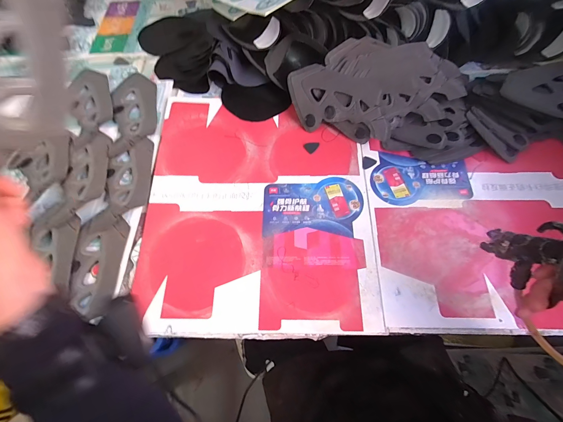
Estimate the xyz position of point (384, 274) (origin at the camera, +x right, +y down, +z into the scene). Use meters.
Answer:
(0.162, 0.100, 0.441)

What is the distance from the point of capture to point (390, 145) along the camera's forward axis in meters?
0.547

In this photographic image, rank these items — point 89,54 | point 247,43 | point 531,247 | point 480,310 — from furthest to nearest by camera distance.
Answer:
point 89,54 → point 247,43 → point 480,310 → point 531,247

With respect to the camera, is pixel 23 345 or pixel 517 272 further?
pixel 517 272

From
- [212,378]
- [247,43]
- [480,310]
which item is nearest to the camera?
[480,310]

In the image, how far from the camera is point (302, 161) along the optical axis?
54.1 cm

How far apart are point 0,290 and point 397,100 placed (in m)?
0.602

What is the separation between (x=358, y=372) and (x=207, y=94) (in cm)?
63.3

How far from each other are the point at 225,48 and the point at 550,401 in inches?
47.72

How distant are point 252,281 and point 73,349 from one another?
0.243m

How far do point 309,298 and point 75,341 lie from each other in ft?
0.953

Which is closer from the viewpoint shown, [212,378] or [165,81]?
[165,81]

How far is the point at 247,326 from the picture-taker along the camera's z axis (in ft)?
1.368

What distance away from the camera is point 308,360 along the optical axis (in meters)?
0.579

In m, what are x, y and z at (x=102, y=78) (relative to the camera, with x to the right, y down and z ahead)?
(-0.413, -0.307, 0.648)

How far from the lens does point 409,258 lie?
1.470ft

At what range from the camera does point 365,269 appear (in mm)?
447

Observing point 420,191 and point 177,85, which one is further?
point 177,85

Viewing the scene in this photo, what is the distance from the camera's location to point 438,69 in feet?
1.804

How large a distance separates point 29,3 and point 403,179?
535mm

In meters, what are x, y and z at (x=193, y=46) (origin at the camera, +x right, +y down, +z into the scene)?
(-0.211, -0.394, 0.672)

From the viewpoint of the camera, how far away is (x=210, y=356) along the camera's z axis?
104.1 cm

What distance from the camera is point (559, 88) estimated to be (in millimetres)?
523
